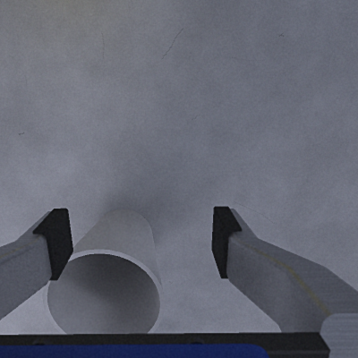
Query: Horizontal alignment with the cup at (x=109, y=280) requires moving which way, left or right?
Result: Left, I think.
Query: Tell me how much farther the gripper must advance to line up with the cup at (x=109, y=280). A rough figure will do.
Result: That'd be 0.08m.
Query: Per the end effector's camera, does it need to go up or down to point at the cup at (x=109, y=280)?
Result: Should be down.
